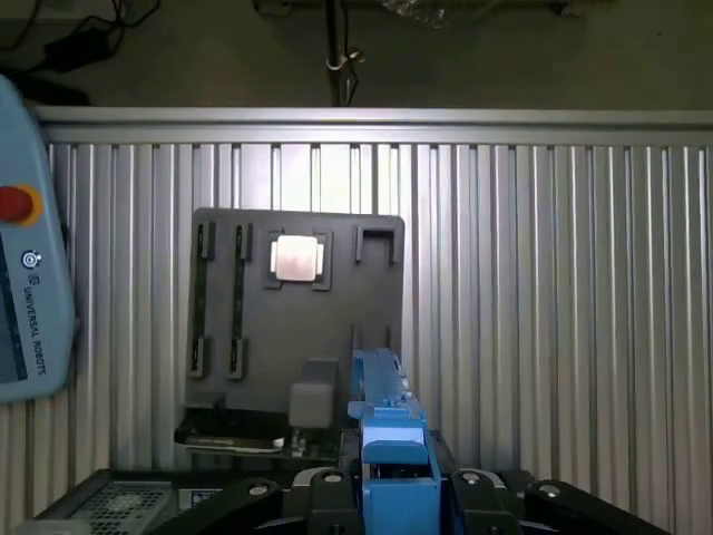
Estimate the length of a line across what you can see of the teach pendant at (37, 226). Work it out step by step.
Physical size: about 25.0 cm
Opposite edges: (37, 123), (37, 397)
Apparent size = 397 - 123 = 274 px
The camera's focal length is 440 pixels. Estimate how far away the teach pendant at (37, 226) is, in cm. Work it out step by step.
Depth = focal length * physical size / apparent size = 440 * 25.0 / 274 = 40.1 cm
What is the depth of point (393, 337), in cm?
42.2
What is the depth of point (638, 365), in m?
0.439
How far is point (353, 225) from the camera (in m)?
0.427
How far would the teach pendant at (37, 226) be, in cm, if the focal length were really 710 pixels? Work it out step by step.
Depth = focal length * physical size / apparent size = 710 * 25.0 / 274 = 64.8 cm
